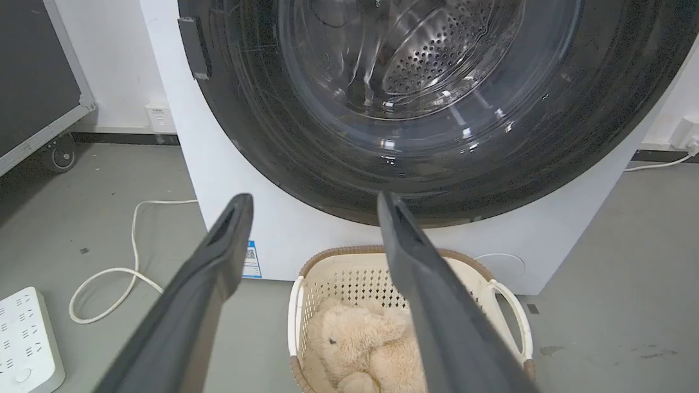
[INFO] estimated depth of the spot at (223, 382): 49 cm.
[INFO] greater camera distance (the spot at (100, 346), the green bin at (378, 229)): No green bin in this image.
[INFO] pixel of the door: (275, 154)
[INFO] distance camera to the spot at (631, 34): 30 cm.
